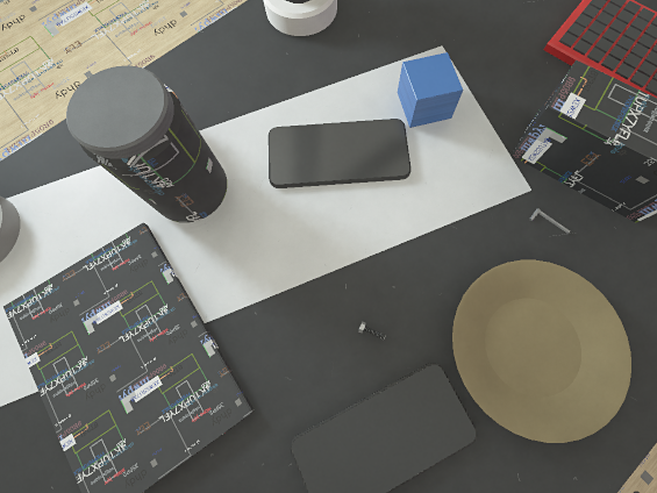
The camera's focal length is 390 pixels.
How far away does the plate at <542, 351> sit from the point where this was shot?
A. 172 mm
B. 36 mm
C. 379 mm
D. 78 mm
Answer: C. 379 mm
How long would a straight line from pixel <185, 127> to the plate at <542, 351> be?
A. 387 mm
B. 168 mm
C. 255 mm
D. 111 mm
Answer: A. 387 mm
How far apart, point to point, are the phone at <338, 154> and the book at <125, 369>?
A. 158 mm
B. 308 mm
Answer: B. 308 mm
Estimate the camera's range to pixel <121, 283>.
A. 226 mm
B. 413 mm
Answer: B. 413 mm
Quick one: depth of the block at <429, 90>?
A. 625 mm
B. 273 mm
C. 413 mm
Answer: C. 413 mm
